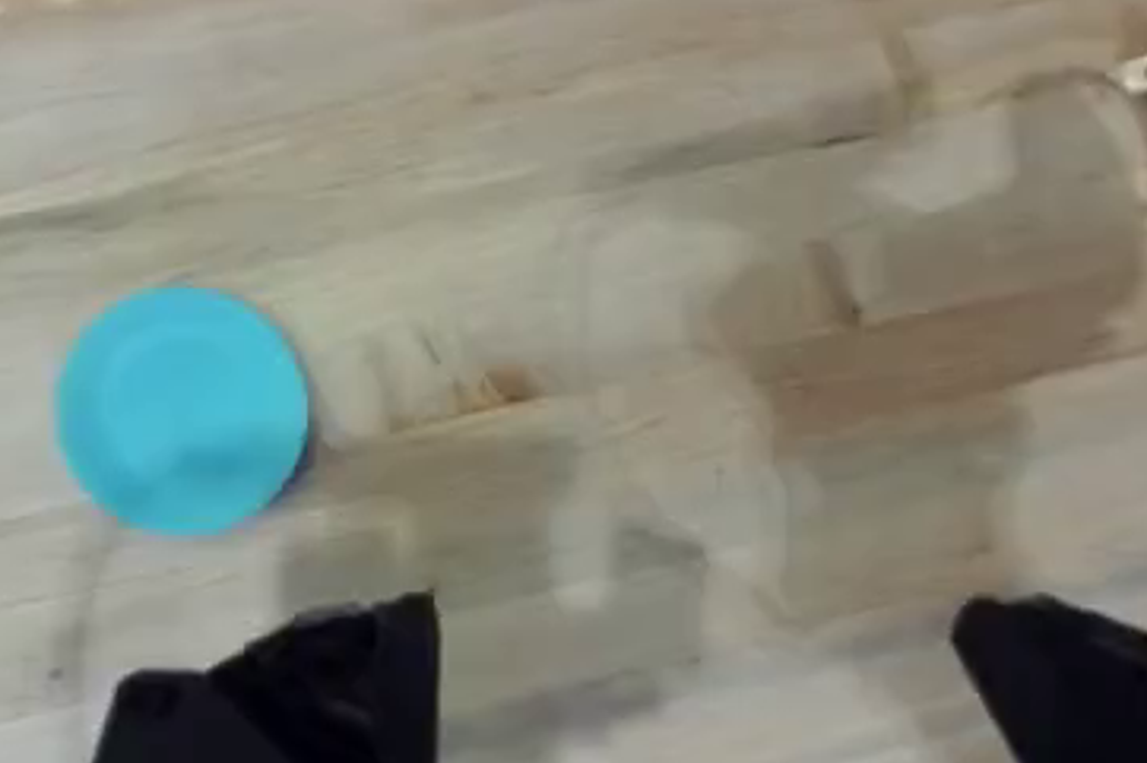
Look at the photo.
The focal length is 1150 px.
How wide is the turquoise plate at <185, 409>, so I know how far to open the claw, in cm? Looks like 11.9cm.
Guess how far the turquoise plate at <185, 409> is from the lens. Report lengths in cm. The depth is 53.8cm.
